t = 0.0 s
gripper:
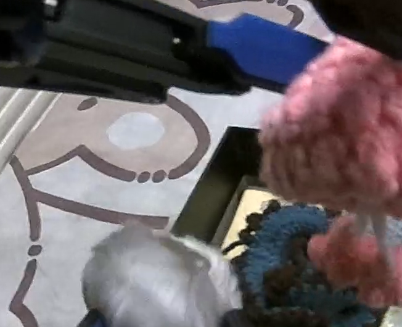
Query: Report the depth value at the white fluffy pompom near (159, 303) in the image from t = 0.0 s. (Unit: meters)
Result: 0.116 m
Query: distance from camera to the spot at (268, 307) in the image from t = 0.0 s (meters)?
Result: 0.193 m
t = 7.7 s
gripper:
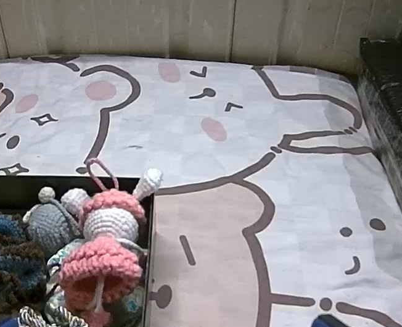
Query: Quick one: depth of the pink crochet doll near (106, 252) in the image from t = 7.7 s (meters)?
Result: 0.310 m
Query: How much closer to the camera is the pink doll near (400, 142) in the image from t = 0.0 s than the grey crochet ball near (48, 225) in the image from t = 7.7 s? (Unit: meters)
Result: 0.282 m
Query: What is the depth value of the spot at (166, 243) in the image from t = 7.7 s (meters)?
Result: 0.428 m
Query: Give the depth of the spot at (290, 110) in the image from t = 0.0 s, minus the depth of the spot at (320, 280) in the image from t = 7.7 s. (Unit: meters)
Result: -0.299 m
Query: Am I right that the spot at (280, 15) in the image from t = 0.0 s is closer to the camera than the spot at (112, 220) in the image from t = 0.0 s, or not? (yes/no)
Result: no
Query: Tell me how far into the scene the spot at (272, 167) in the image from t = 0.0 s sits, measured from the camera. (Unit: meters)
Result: 0.113 m
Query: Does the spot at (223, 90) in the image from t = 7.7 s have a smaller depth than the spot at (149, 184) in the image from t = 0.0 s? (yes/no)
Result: no
